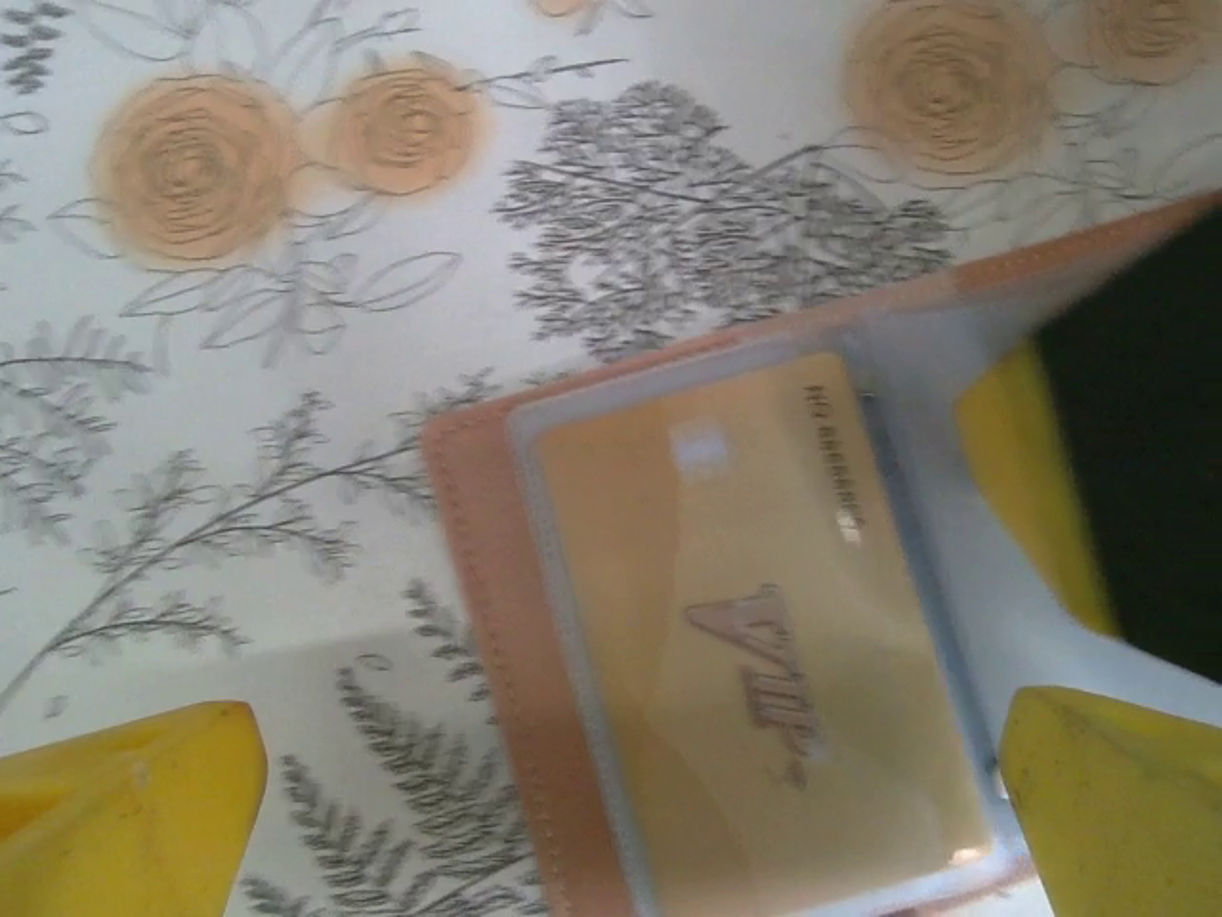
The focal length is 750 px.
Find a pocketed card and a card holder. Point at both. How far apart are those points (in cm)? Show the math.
Pocketed card: pixel (791, 774), depth ~ 12.6 cm
Card holder: pixel (749, 730), depth ~ 12.6 cm
Offset in the image plane ~ 1.0 cm
Depth offset = 12.6 - 12.6 = 0.0 cm
Total distance = sqrt(offset in the image plane**2 + depth offset**2) = sqrt(1.0**2 + 0.0**2) = 1.0 cm
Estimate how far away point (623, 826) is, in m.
0.13
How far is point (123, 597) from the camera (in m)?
0.14
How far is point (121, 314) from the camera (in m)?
0.14
